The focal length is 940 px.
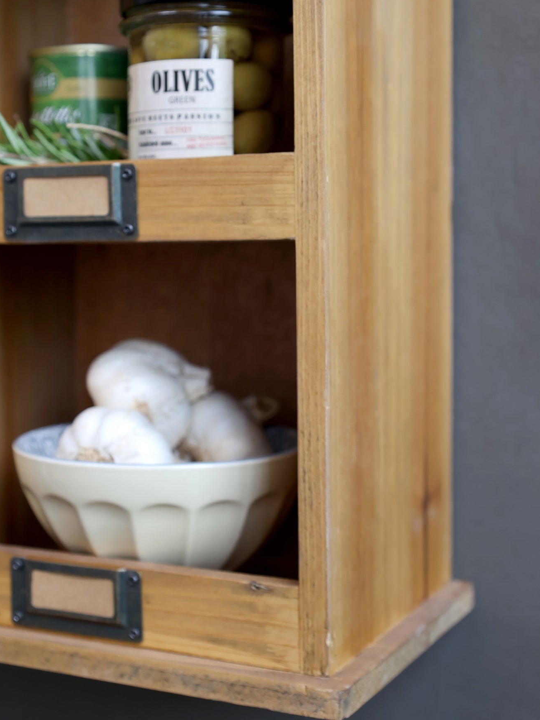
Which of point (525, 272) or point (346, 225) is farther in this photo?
point (525, 272)

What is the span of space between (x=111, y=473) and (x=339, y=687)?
0.20 meters

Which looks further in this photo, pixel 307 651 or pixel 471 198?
pixel 471 198

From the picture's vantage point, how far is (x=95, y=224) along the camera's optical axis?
1.97 ft

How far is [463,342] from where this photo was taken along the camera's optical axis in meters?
0.75

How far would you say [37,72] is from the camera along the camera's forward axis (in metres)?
0.72

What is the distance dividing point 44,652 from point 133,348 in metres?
0.22

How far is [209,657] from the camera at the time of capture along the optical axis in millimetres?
585

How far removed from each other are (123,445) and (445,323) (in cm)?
27

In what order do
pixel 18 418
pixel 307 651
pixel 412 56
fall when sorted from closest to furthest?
pixel 307 651
pixel 412 56
pixel 18 418

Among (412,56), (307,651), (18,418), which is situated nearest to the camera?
(307,651)

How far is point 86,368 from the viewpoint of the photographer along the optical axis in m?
0.87

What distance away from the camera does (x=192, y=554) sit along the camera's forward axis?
0.64 metres

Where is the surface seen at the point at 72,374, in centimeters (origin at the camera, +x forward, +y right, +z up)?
(87, -18, -1)

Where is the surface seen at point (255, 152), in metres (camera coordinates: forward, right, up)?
(0.64, -0.01, 0.14)

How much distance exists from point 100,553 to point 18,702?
36 cm

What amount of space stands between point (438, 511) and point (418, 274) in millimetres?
189

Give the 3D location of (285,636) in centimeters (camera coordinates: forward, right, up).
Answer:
(56, 1, -16)

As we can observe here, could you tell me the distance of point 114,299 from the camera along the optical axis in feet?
2.83

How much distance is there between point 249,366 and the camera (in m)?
0.82

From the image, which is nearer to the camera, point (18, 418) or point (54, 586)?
point (54, 586)

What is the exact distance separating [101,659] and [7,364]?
28 centimetres

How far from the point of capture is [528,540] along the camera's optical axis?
2.41 feet
